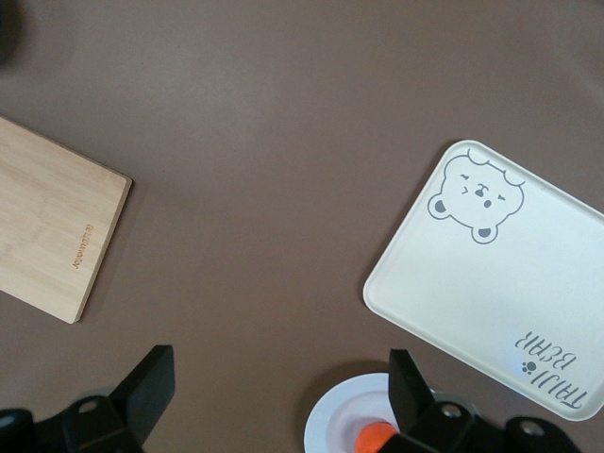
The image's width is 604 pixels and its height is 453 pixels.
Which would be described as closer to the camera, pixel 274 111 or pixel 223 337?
pixel 274 111

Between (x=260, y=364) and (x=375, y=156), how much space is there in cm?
34.6

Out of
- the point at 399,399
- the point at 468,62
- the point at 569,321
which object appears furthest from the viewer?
the point at 569,321

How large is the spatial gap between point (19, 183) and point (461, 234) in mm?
623

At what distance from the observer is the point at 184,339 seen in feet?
1.80

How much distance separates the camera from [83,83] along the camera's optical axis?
50.3 cm

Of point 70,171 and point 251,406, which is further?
point 251,406

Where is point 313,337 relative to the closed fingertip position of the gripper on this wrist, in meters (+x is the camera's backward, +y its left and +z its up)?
(-0.371, -0.023, -0.094)

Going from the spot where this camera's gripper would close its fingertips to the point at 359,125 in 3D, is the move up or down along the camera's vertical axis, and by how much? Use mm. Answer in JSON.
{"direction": "up", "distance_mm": 203}

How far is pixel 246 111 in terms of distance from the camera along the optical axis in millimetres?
495

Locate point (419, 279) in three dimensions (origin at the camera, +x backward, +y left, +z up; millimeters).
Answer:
(-507, -159, -68)

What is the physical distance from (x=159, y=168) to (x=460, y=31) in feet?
1.44

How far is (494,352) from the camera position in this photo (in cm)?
51.6

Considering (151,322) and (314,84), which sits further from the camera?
(151,322)

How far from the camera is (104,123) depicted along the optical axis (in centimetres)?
50.9

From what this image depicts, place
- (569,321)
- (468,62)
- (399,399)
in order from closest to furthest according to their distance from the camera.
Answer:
(399,399)
(468,62)
(569,321)

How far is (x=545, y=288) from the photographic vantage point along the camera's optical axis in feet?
1.64

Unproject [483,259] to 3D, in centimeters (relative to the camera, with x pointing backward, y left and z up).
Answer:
(-49.9, -24.5, -3.9)

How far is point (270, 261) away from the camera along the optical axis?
1.716 ft

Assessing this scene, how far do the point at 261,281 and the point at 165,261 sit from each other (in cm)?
14.4

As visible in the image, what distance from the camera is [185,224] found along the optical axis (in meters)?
0.52

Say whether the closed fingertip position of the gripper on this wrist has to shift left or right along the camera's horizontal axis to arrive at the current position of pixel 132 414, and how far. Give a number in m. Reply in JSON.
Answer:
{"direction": "left", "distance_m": 0.044}

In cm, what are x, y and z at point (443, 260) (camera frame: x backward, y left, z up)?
(-50.2, -19.0, -4.2)

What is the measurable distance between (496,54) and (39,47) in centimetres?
61.3

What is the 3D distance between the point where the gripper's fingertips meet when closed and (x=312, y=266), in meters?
0.36

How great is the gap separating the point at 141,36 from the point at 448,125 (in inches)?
16.90

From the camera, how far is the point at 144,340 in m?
0.55
